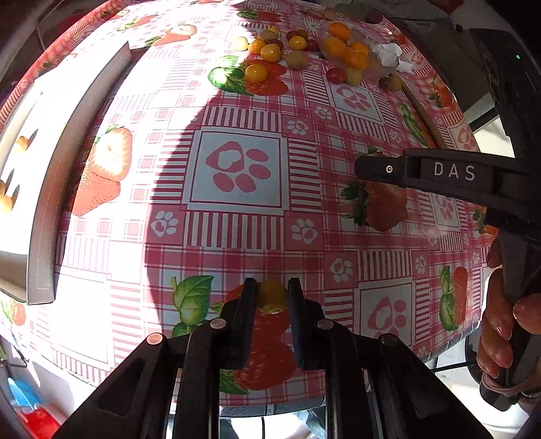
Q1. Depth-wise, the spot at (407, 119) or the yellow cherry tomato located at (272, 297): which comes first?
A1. yellow cherry tomato located at (272, 297)

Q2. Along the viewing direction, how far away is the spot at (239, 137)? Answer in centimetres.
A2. 15.3

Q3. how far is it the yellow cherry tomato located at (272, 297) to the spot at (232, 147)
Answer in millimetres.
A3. 113

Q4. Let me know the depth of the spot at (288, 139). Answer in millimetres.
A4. 163

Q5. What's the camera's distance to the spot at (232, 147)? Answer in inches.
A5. 5.9

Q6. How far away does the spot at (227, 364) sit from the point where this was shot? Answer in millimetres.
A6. 61

